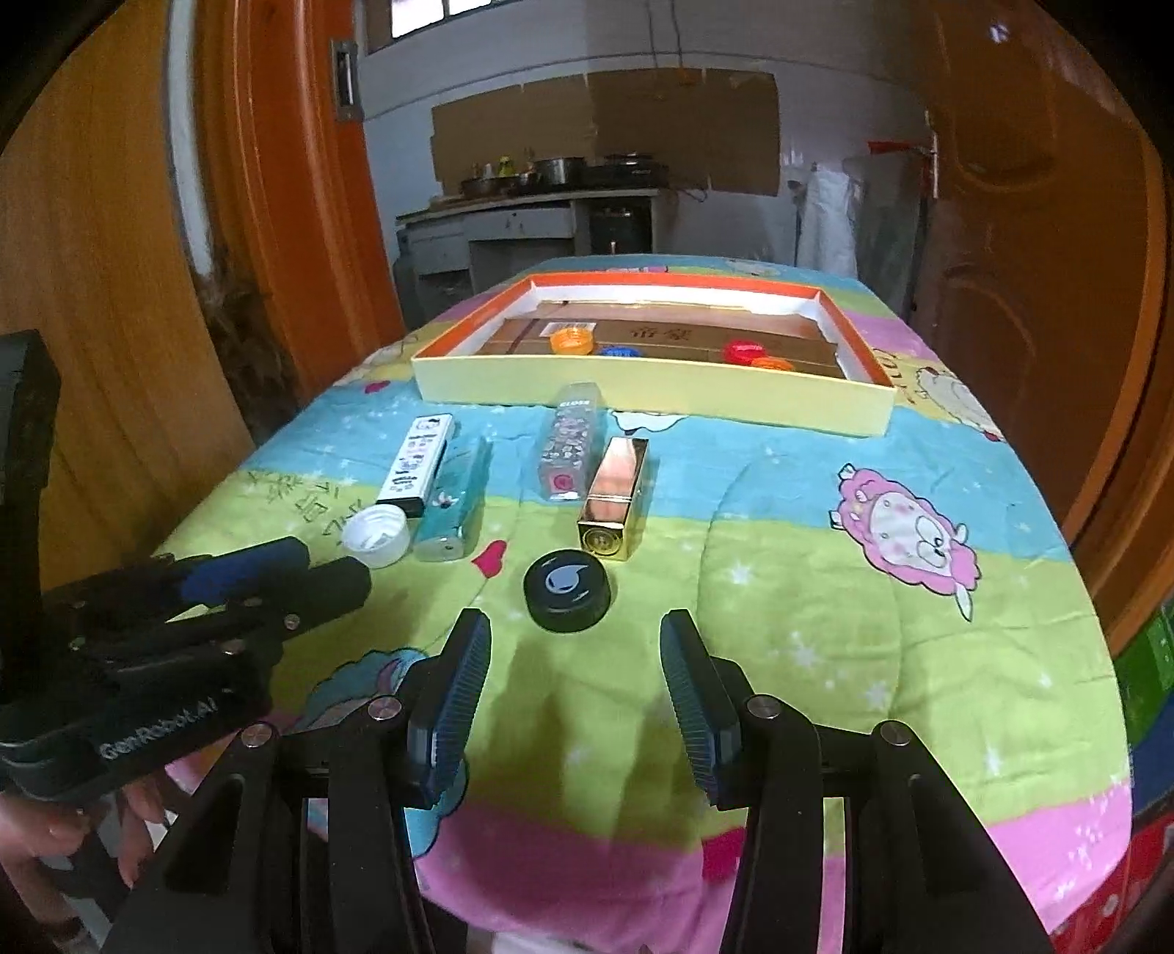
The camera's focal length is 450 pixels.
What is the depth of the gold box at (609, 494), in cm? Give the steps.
Physical size ≈ 1.9 cm
Opposite edges: (587, 490), (634, 500)
Apparent size = √((634 - 587)² + (500 - 490)²) = 48 px
Depth = focal length × physical size / apparent size = 450 × 1.9 / 48 = 17.8 cm
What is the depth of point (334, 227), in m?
0.304
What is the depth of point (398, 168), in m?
1.986
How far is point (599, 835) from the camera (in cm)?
9.7
